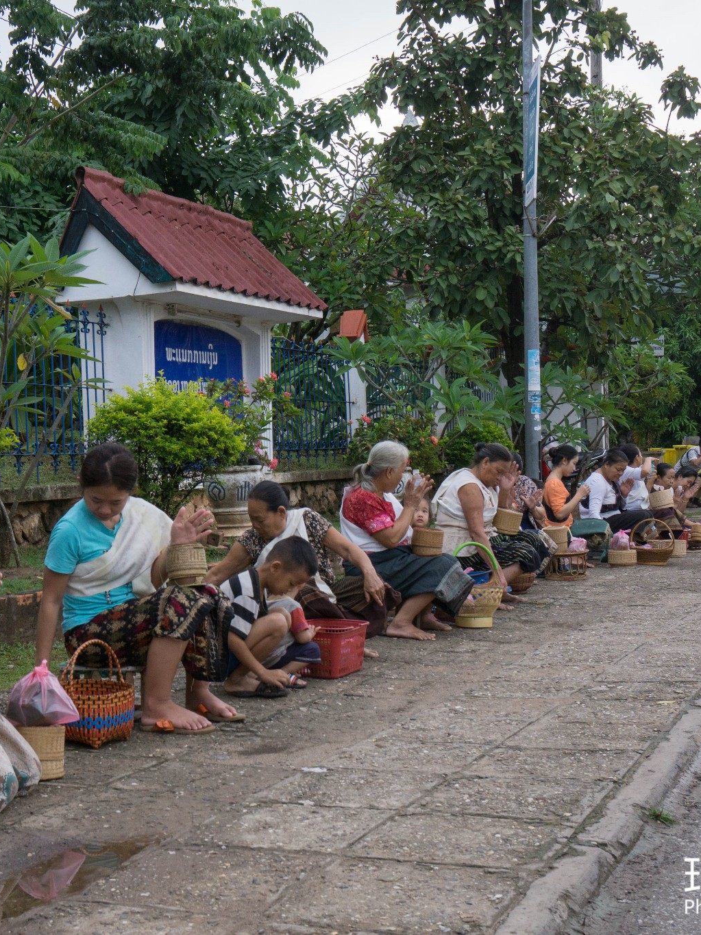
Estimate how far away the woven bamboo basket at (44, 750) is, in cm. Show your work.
Edge pixels: (40, 725), (40, 780)
Actual span ≈ 21.5 cm
Apparent span = 780 - 725 = 55 px
Focal length ≈ 1140 px
Distance = focal length · actual span / apparent span = 1140 · 21.5 / 55 = 445.6 cm
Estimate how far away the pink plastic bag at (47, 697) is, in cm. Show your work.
Edge pixels: (35, 666), (76, 721)
Actual span ≈ 26.9 cm
Apparent span = √((76 - 35)² + (721 - 666)²) = 69 px
Distance = focal length · actual span / apparent span = 1140 · 26.9 / 69 = 444.4 cm
